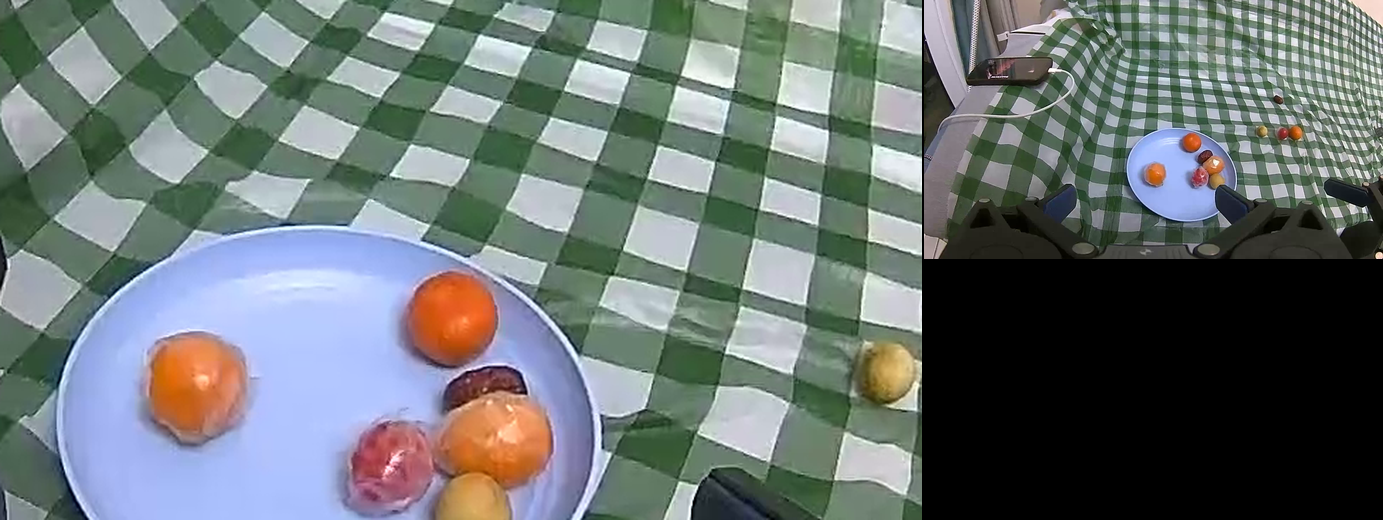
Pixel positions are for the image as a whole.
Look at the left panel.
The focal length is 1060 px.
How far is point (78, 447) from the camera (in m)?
0.360
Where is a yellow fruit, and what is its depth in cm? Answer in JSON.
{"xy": [885, 372], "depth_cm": 41.3}
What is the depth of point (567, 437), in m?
0.382
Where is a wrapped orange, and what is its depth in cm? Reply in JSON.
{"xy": [197, 384], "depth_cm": 37.2}
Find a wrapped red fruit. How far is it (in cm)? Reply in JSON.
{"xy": [389, 467], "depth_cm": 35.7}
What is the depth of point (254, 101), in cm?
56.2
